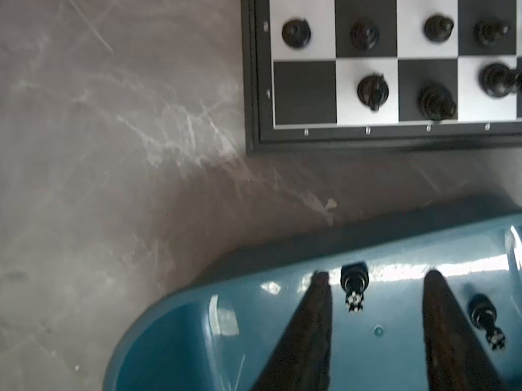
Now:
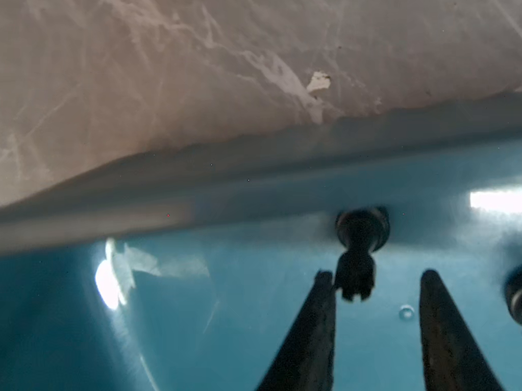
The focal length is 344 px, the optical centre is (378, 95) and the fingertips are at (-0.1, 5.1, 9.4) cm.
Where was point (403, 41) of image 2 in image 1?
[372, 183]
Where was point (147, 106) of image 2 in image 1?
[239, 222]
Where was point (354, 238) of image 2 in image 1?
[351, 285]
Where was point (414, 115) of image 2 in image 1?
[378, 220]
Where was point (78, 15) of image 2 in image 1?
[207, 176]
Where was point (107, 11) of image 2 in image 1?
[223, 174]
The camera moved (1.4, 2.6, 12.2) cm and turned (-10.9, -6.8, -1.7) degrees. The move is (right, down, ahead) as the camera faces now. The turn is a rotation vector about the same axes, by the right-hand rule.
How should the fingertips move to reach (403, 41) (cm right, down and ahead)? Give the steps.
In image 1: (372, 183)
Lens distortion: small, but non-square pixels can throw off triangulation
Depth ≈ 10.5 cm
Right of the camera = (x - centre x) * depth / focal length = (403 - 378) * 10.5 / 344 = 0.8 cm
Down from the camera = (y - centre y) * depth / focal length = (41 - 95) * 10.5 / 344 = -1.6 cm
Offset = (right, down, depth) - fingertips = (0.8, -1.6, 10.5) - (-0.1, 5.1, 9.4) = (0.9, -6.7, 1.1) cm
Is that point where the fingertips would close? no
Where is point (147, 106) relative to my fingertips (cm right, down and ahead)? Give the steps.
In image 1: (239, 222)
Lens distortion: small
Corrected for the turn = (239, 222) rotated by (10.9, 6.8, 1.7) degrees = (287, 145)
Parallax in x = 287 - 147 = 140 px
Pixels from centre = 287 - 378 = -91 px
Depth = (focal length * move right - pixels from centre * move ahead) / parallax = (344 * 1.4 - (-91) * 12.2) / 140 = (481.6 - (-1110.2)) / 140 = 1591.8 / 140 = 11.4 cm
Right of the camera = (x - centre x) * depth / focal length = (147 - 378) * 11.4 / 344 = -7.7 cm
Down from the camera = (y - centre y) * depth / focal length = (106 - 95) * 11.4 / 344 = 0.4 cm
Offset = (right, down, depth) - fingertips = (-7.7, 0.4, 11.4) - (-0.1, 5.1, 9.4) = (-7.6, -4.7, 2.0) cm
Is that point where the fingertips would close? no
